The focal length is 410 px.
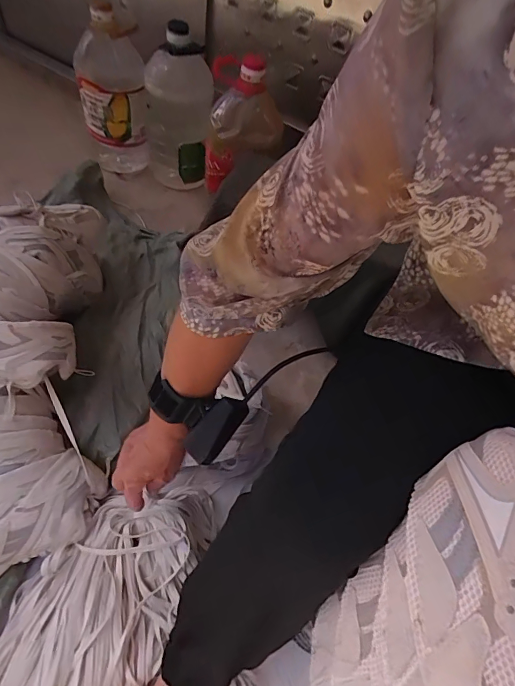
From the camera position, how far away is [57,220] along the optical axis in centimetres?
71.0

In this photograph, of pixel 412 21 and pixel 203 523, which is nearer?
pixel 412 21

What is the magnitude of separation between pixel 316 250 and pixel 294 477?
0.194 m

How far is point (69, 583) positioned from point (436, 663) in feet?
1.511

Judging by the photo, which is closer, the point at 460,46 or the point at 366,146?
the point at 460,46

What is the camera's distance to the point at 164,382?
40.8cm

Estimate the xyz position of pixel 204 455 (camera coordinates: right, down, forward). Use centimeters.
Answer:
(-5.3, 11.1, 40.6)

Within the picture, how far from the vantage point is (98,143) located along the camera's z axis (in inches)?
46.36

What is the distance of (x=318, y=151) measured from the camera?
233 millimetres

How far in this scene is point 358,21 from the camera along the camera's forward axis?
87.6 centimetres

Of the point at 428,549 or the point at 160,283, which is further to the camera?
the point at 160,283

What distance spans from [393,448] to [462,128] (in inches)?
10.10

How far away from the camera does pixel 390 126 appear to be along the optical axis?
0.197 meters

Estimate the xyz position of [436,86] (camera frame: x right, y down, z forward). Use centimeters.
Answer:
(7.2, -10.4, 16.7)

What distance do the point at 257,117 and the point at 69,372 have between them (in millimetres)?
653

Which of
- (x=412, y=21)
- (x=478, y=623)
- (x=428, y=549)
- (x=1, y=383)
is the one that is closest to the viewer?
(x=412, y=21)

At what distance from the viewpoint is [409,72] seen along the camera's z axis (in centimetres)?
16.8

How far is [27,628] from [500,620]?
515 millimetres

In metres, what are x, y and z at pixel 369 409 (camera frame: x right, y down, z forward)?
(0.099, 0.059, 0.366)

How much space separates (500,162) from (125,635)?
1.922 feet

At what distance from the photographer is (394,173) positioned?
8.29 inches

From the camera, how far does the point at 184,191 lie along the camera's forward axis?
1.186m

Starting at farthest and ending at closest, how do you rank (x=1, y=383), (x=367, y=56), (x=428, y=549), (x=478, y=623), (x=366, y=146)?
(x=1, y=383), (x=428, y=549), (x=478, y=623), (x=366, y=146), (x=367, y=56)
